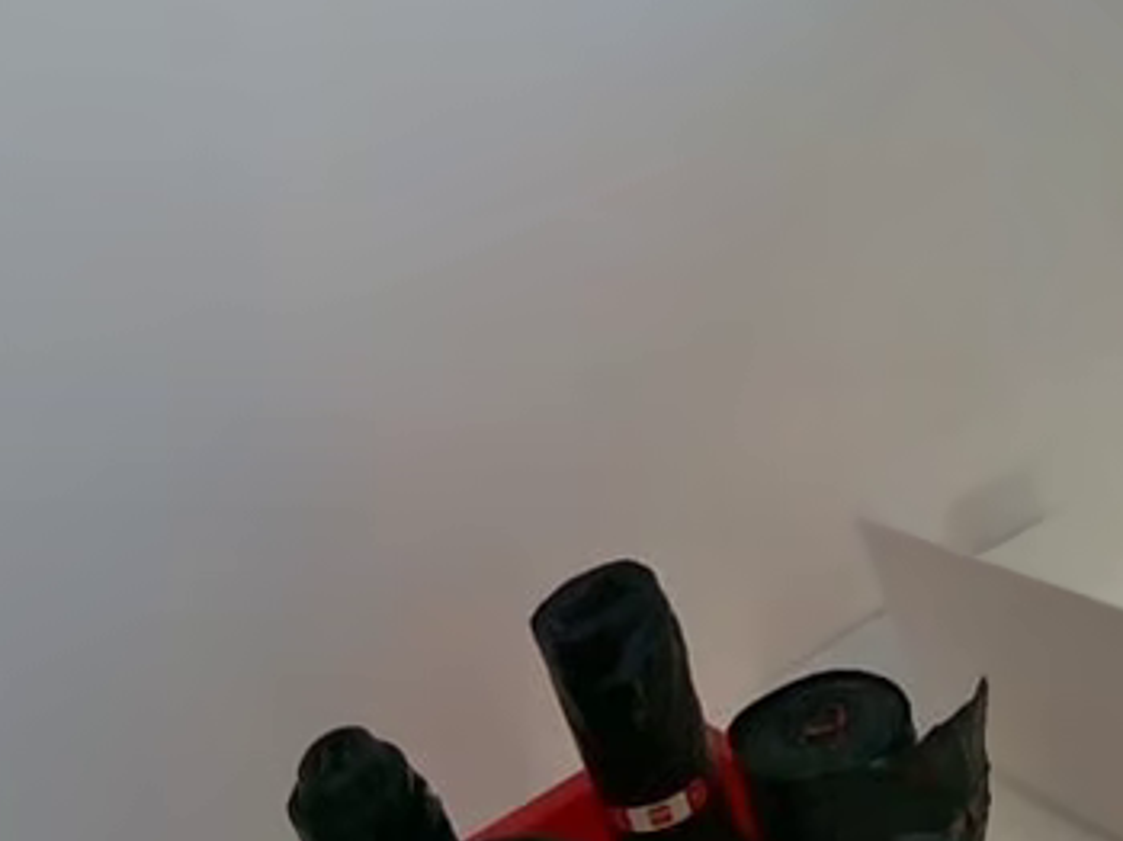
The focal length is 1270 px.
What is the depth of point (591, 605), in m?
0.409
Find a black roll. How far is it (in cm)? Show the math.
Pixel: (611, 640)
Endpoints: (604, 801), (712, 760)
Size in the image = sqrt((712 - 604)**2 + (801 - 760)**2) = 116 px
True size ~ 3.9 cm
Depth = focal length * true size / size in the image = 1270 * 3.9 / 116 = 42.7 cm
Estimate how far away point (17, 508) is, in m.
0.460
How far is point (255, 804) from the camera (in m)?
0.525
